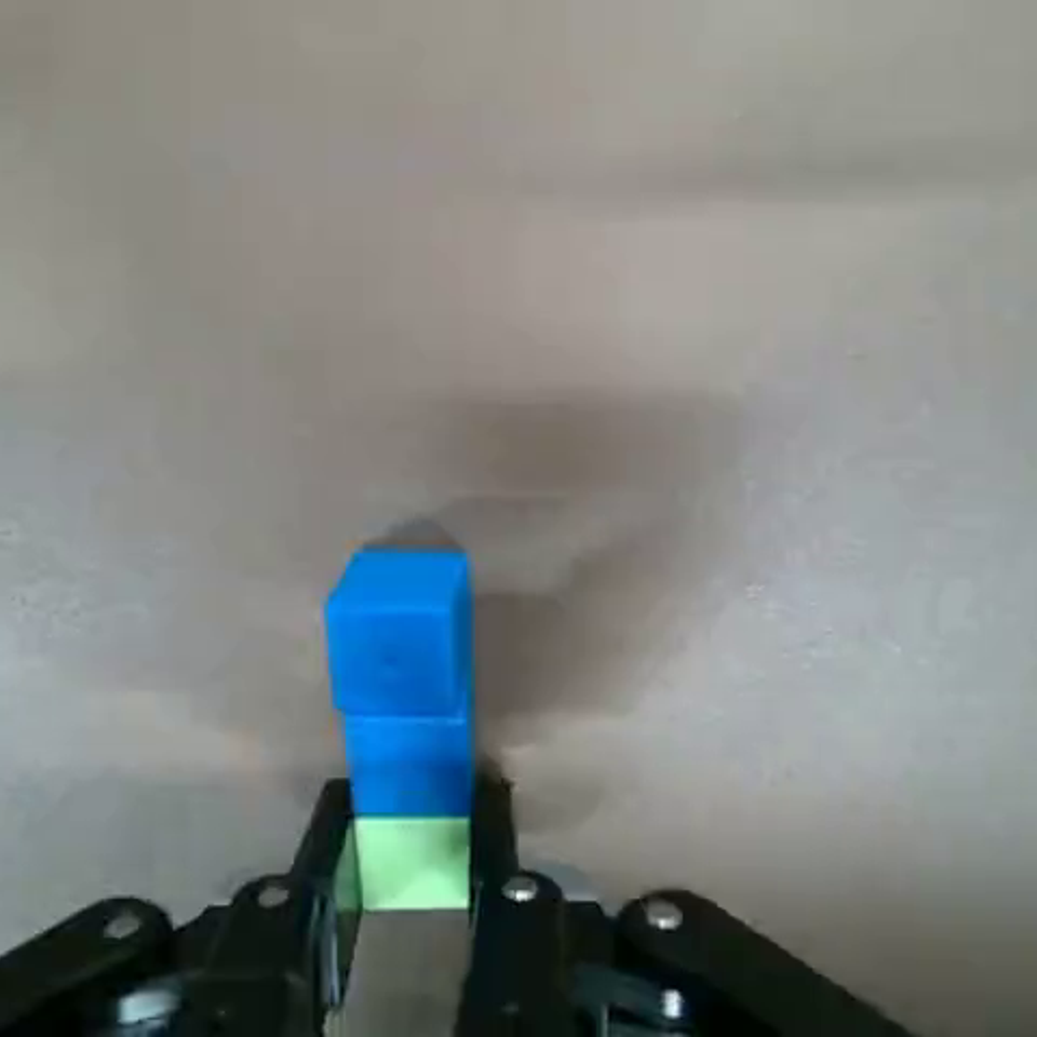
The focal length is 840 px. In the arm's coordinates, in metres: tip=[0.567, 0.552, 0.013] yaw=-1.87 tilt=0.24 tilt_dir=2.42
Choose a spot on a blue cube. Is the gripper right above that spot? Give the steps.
Blue cube: at (402, 599)
Spot straight below the gripper: (423, 815)
Error right in the image ≈ 0.001 m
Error up in the image ≈ 0.052 m
Image right, in the arm's axes = (cos(yaw), sin(yaw)) = (cos(-1.87), sin(-1.87)) = (-0.295, -0.956)
Image up, in the arm's axes = (-sin(yaw), cos(yaw)) = (0.956, -0.295)
Move = error right × image right + error up × image up = 0.001 × (-0.295, -0.956) + 0.052 × (0.956, -0.295) = (0.049, -0.016) m
New position = tip + move = (0.567, 0.552) + (0.049, -0.016) = (0.616, 0.536) m
Distance to move = √(0.049² + (-0.016)²) = 0.052 m
Lined up (within 0.02 m)? 0.052 ≥ 0.02, so no
